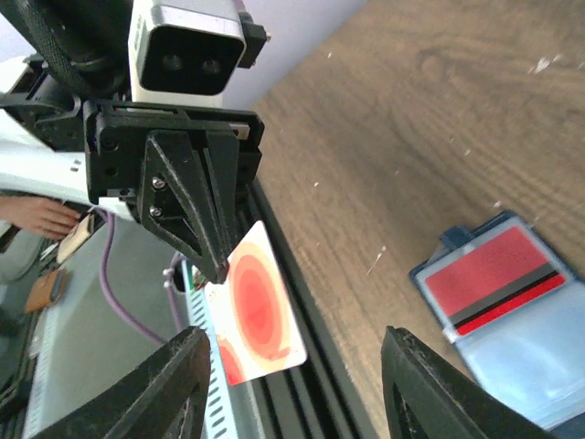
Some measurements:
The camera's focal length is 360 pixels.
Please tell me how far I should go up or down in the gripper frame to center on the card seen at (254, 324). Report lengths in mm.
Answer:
32 down
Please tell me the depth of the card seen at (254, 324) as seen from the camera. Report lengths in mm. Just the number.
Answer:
151
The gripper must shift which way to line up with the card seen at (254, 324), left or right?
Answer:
left
